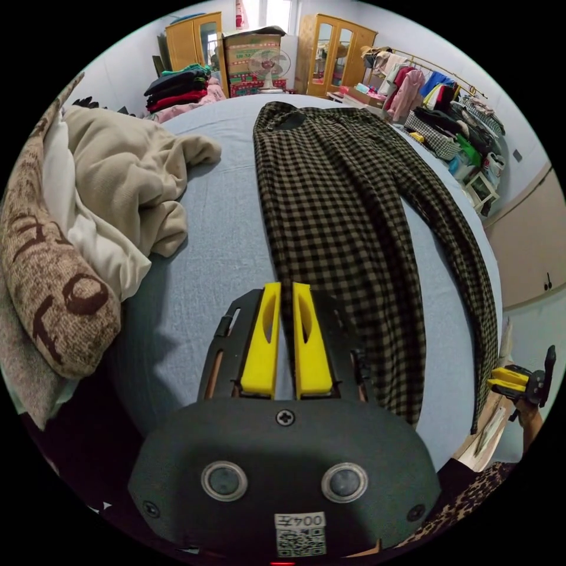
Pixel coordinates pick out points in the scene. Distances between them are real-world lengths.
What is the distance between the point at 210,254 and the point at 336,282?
160 mm

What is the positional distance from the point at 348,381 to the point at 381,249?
202mm

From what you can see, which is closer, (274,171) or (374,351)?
(374,351)

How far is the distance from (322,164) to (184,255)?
0.908ft

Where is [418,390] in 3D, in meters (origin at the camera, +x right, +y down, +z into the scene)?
(0.173, 0.133, 0.147)

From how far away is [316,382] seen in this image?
0.063 m

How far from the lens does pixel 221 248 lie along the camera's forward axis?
0.200 metres

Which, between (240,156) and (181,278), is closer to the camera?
(181,278)

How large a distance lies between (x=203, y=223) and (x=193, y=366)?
18.8 cm

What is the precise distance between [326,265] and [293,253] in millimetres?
43

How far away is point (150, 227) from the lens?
15.6cm

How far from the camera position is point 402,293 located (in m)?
0.186

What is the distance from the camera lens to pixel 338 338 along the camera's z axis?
0.080 m

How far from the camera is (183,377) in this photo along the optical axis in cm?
15.9

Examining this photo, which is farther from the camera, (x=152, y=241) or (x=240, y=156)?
(x=240, y=156)

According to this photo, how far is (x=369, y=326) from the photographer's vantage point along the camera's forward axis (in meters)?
0.179

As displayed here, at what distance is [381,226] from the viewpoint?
208 millimetres

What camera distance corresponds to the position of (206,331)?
0.175 metres

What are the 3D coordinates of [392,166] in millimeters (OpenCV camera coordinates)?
(236, -263, 257)

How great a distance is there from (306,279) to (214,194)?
7.64 inches

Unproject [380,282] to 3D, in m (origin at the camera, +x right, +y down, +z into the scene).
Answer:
(0.123, -0.007, 0.193)
